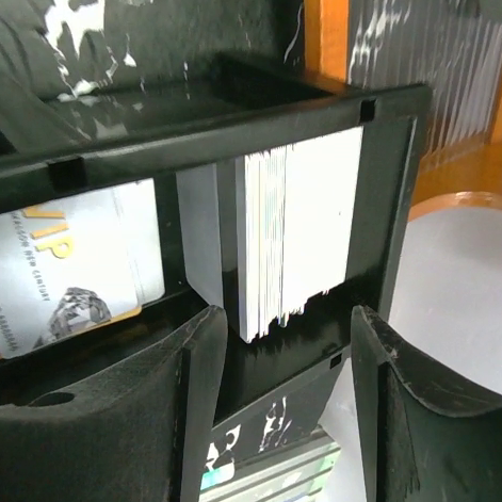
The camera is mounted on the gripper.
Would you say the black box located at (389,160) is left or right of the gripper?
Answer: Right
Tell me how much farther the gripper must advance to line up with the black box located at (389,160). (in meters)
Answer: 0.06 m
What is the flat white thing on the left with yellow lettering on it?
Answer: It looks like a VIP card, with a dark picture printed near its lower edge.
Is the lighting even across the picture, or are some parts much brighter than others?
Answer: The lighting is uneven, with some very bright, washed-out white areas next to dark black ones.
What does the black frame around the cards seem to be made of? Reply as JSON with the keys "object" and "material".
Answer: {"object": "black frame", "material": "plastic"}
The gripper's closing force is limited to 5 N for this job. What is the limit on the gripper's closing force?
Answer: The gripper's closing force is limited to 5 N.
